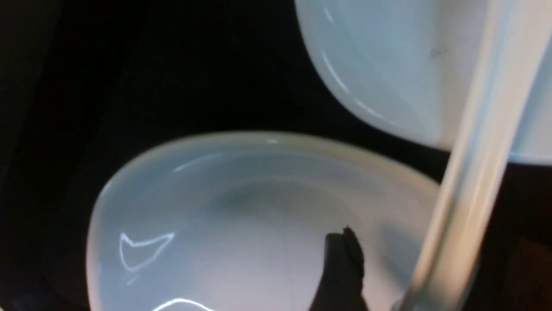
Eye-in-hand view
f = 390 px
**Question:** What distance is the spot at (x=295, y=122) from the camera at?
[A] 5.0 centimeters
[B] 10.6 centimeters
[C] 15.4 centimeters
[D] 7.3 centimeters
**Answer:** [C] 15.4 centimeters

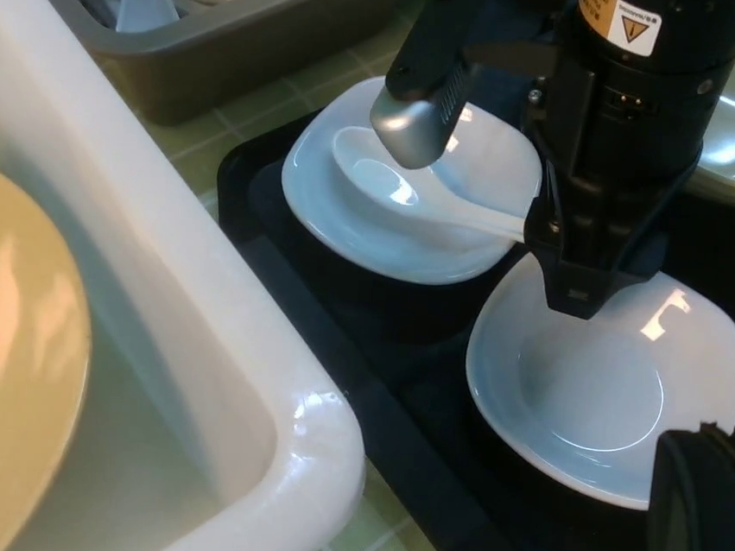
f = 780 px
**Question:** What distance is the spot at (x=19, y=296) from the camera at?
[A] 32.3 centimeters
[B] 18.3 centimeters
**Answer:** [A] 32.3 centimeters

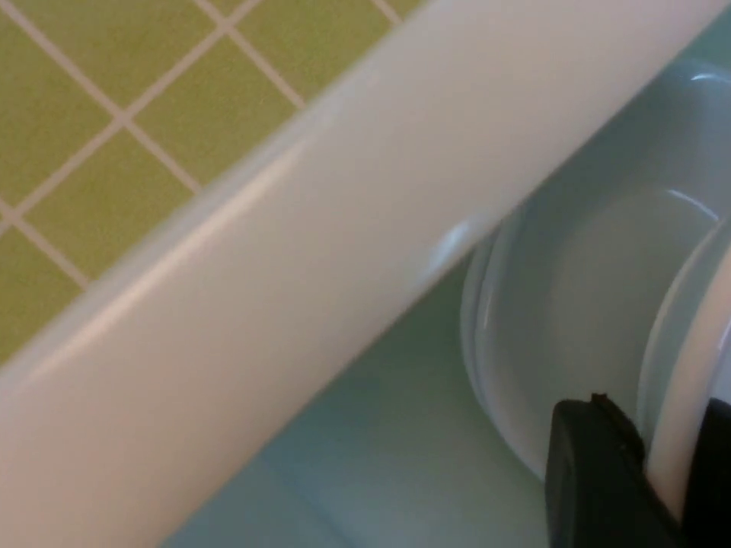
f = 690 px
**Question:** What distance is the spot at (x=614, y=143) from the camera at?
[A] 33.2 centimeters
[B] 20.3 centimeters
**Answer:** [B] 20.3 centimeters

